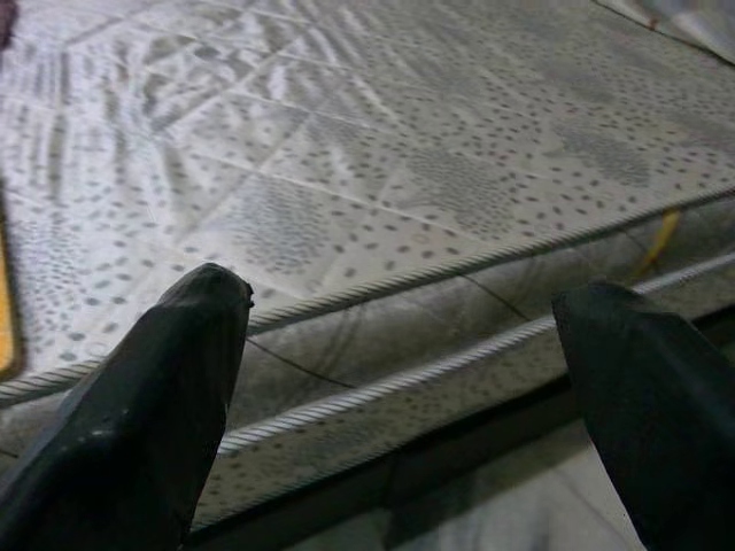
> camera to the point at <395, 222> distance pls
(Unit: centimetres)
Approximately 34.1 centimeters.
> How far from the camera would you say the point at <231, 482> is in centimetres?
Approximately 33.0 centimeters.
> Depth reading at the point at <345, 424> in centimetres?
Approximately 33.5 centimeters.
